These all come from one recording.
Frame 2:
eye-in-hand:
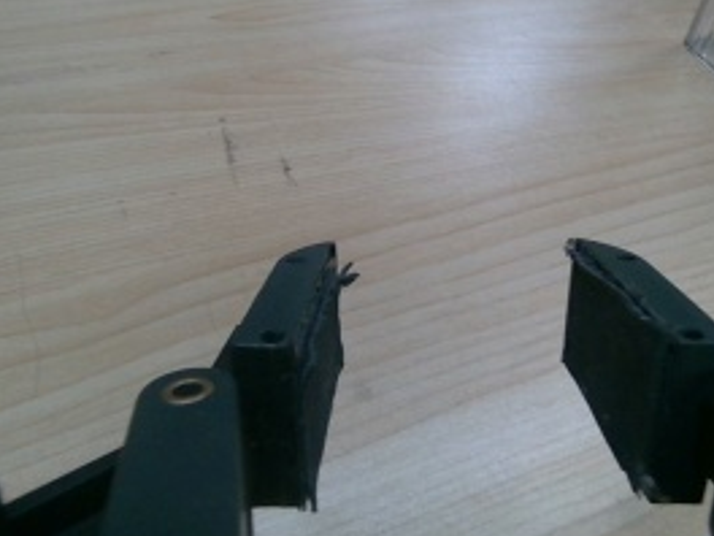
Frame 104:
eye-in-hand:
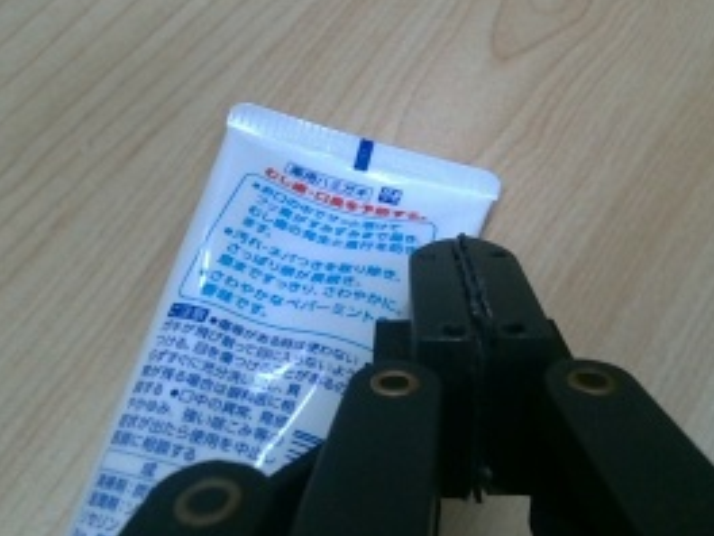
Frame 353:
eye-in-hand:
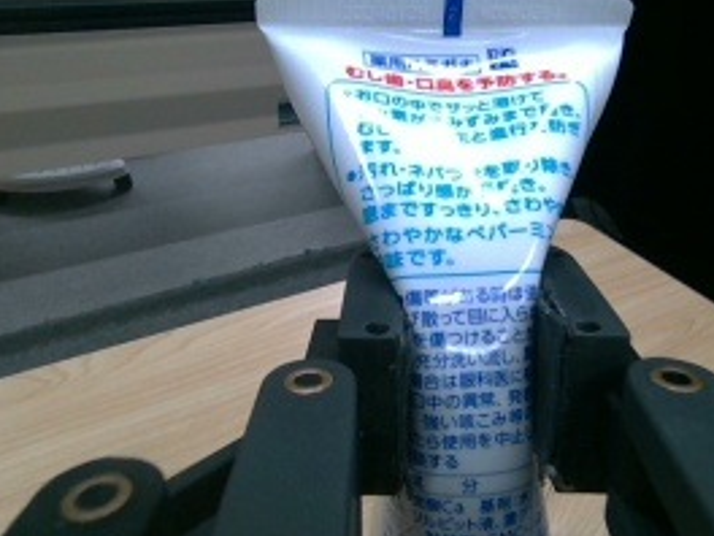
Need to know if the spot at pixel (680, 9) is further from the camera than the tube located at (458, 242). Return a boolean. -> true
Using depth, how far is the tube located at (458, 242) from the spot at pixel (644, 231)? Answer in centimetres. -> 108.6 cm
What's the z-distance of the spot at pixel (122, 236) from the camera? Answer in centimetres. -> 165.8 cm
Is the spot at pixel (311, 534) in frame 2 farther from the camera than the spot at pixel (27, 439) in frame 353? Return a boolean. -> false
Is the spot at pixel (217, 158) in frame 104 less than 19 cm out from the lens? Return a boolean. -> true
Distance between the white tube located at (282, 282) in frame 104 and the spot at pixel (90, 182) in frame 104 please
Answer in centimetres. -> 4.9 cm
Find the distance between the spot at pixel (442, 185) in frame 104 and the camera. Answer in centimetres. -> 13.3 cm
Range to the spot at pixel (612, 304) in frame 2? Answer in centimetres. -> 8.5 cm
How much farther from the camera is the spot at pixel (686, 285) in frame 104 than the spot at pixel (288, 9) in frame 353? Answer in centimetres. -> 3.3 cm
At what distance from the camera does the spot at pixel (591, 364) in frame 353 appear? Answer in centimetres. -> 7.6 cm
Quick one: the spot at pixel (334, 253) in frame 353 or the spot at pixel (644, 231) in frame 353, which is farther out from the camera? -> the spot at pixel (334, 253) in frame 353
